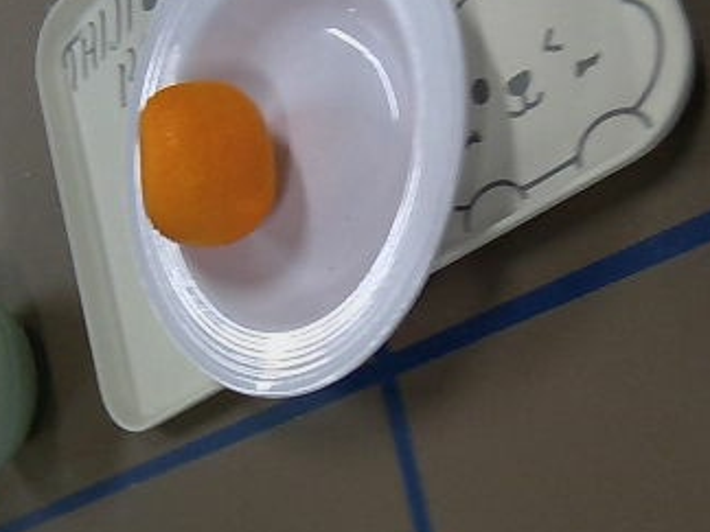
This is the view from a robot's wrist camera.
Find the difference in distance from the camera, the spot at pixel (312, 246) versus the spot at pixel (500, 454). -> 64 millimeters
Tell me how far into the scene the spot at pixel (323, 75) sits, measured from the camera. -> 471 millimeters
800 millimeters: is the spot at pixel (380, 198) farther than that from the camera? Write 1 for yes and 0 for no. -> 0
What's farther from the viewpoint: the spot at pixel (224, 526) or the spot at pixel (531, 303)? -> the spot at pixel (224, 526)
i need the depth for the spot at pixel (154, 347) -> 567 millimeters
